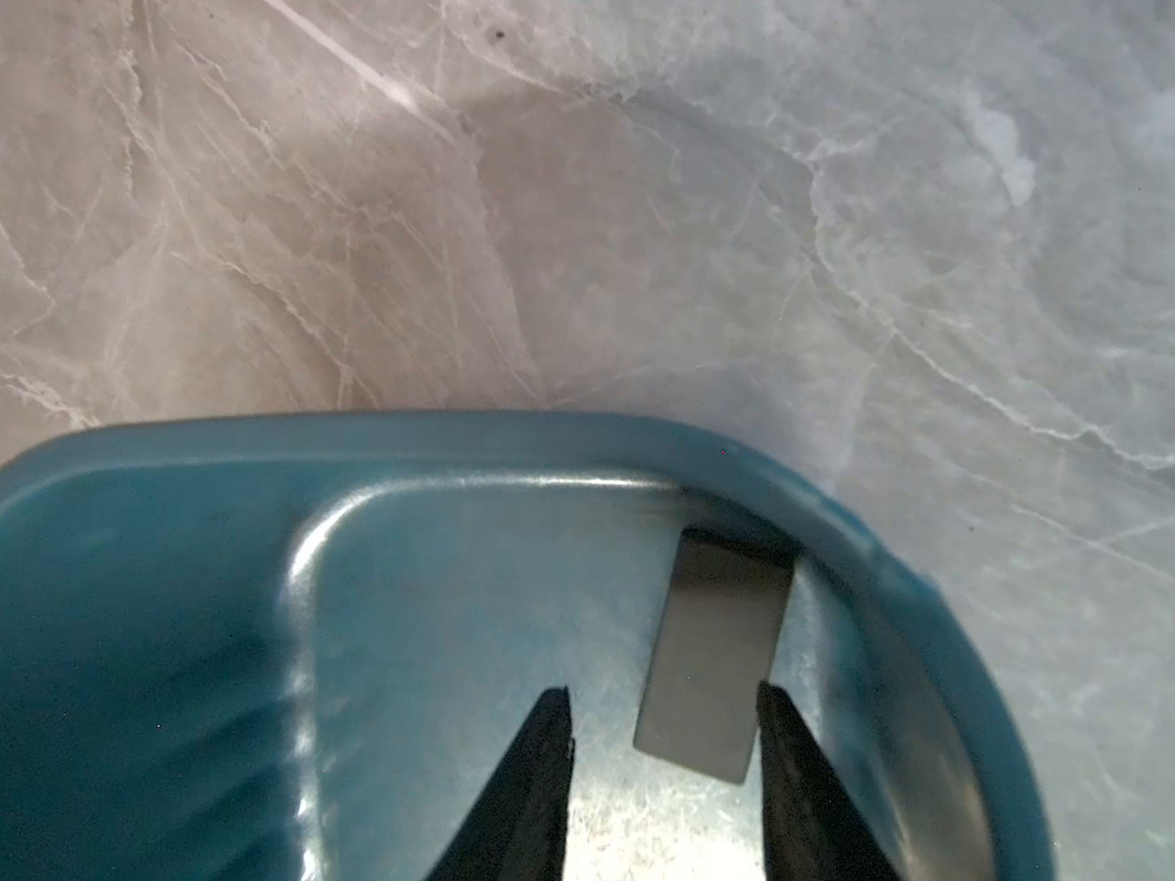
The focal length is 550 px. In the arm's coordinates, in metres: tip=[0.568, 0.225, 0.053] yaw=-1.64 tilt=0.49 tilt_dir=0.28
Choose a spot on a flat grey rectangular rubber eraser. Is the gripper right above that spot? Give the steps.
Flat grey rectangular rubber eraser: pixel (713, 657)
Spot straight below the gripper: (685, 665)
Gap right in the image ~ 0.006 m
Gap up in the image ~ 0.002 m
Image right, in the arm's axes = (cos(yaw), sin(yaw)) = (cos(-1.64), sin(-1.64)) = (-0.069, -0.998)
Image up, in the arm's axes = (-sin(yaw), cos(yaw)) = (0.998, -0.069)
Move = gap right * image right + gap up * image up = 0.006 * (-0.069, -0.998) + 0.002 * (0.998, -0.069) = (0.002, -0.006) m
Goal = tip + move = (0.568, 0.225) + (0.002, -0.006) = (0.570, 0.219) m
Distance to move = sqrt(0.002**2 + (-0.006)**2) = 0.006 m
Lined up (within 0.02 m)? 0.006 < 0.02, so yes
